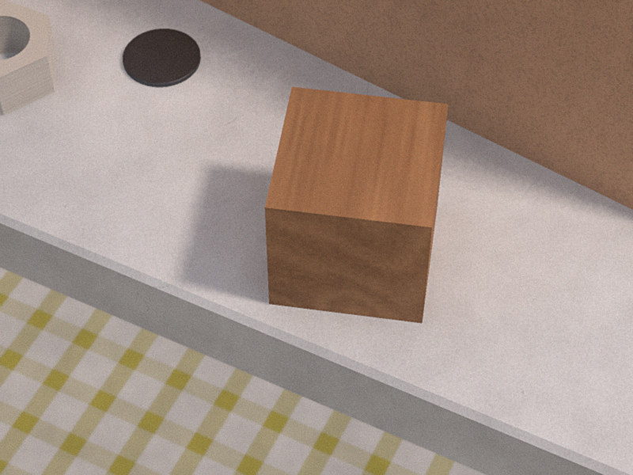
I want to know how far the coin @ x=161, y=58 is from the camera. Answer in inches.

18.9

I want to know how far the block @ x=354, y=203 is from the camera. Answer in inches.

15.2

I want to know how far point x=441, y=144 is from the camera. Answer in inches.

15.7

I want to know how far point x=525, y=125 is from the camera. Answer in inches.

17.5

